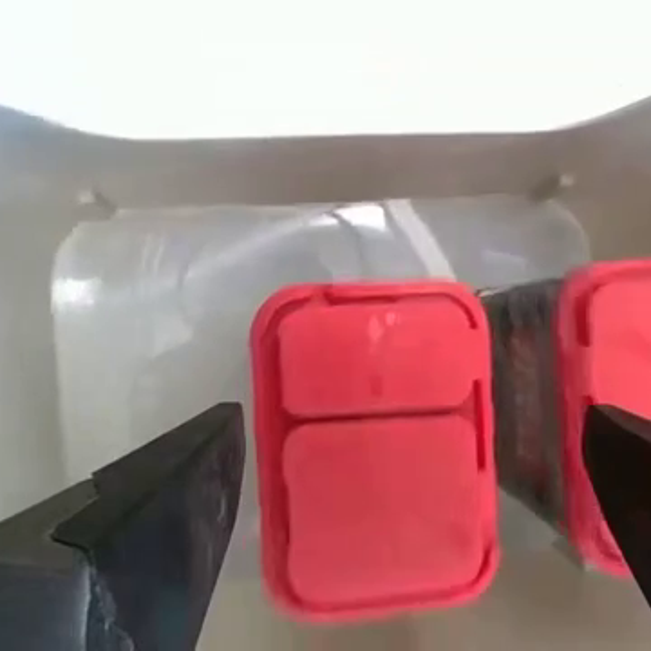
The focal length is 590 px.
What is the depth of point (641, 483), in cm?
9.1
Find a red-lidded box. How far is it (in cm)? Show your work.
Position in the image: (377, 443)
Opposite edges: (365, 283), (383, 615)
Apparent size = √((383 − 365)² + (615 − 283)²) = 332 px
Physical size ≈ 6.4 cm
Distance from the camera = focal length × physical size ÷ apparent size = 590 × 6.4 ÷ 332 = 11.4 cm
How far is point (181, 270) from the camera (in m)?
0.191
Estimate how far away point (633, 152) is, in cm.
15.3
